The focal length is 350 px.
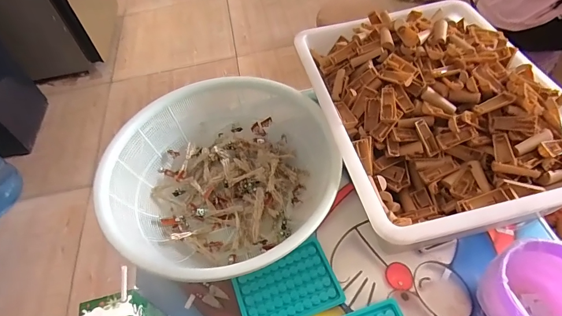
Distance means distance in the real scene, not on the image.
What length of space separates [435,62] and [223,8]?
5.424ft

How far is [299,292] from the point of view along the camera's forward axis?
465 mm

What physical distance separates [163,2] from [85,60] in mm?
681

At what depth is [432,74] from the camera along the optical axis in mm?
499

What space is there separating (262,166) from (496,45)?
1.367 feet

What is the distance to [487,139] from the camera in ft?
1.538

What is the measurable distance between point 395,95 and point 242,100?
0.251m

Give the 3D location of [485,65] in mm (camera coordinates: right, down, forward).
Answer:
(292, -132, 504)

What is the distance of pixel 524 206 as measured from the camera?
0.381 metres

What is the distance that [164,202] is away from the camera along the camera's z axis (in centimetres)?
56.1

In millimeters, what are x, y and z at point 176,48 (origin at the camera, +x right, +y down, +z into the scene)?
(-531, -551, 1786)

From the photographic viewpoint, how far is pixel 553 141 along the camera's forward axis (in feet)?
1.461

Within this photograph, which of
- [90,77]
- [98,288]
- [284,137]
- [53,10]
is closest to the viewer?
[284,137]

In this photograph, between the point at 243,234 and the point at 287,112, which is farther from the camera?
the point at 287,112

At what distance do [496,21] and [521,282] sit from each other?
911 mm

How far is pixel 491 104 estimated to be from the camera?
1.569 feet

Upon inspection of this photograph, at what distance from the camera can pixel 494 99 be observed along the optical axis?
48.5 cm

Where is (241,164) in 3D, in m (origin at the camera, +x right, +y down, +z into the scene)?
(-0.063, 0.010, 0.567)

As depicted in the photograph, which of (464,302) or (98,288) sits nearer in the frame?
(464,302)

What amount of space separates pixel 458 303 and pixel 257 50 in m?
1.461

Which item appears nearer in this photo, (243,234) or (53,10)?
(243,234)

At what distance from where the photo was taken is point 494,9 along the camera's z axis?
1.072 metres

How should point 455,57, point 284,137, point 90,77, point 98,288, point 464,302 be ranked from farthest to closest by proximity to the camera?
1. point 90,77
2. point 98,288
3. point 284,137
4. point 455,57
5. point 464,302
